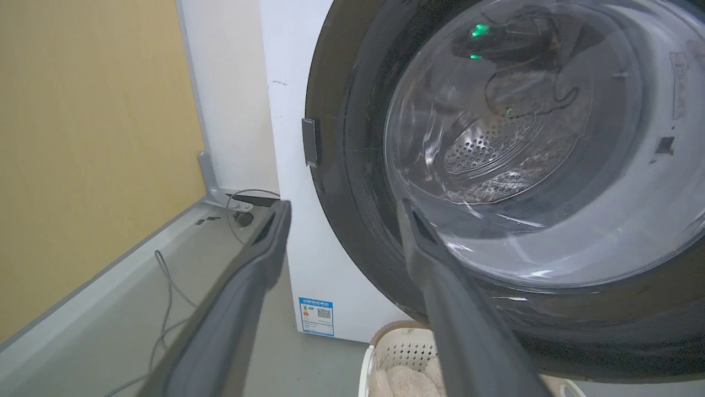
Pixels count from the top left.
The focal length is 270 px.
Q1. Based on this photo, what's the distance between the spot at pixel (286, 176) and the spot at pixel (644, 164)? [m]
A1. 0.477 m

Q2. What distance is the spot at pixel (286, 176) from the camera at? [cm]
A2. 40.1 cm

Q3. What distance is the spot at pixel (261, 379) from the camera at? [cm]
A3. 52.5 cm

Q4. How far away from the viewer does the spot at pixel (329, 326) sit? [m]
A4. 0.552 m

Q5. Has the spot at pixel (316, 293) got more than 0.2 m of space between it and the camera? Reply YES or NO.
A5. YES

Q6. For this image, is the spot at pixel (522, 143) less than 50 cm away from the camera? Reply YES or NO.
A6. YES

